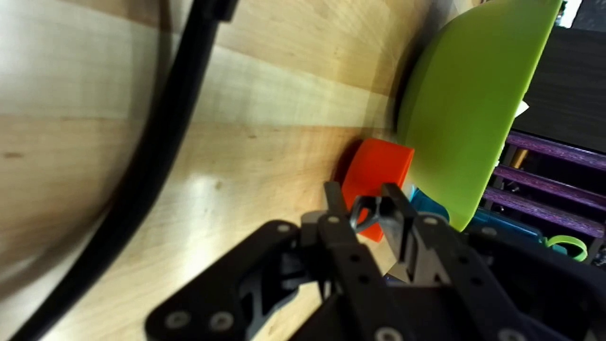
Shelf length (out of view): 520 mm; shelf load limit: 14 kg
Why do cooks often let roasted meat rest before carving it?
Resting helps the meat keep its juices when it is cut.
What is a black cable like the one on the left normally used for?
Carrying power or data
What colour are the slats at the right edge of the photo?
The slats are purple.
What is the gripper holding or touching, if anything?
It seems to be at the orange-red object
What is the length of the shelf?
520 mm
between pixel (539, 159) and pixel (528, 41) which is further from camera
Reply in plain English.
That would be pixel (539, 159).
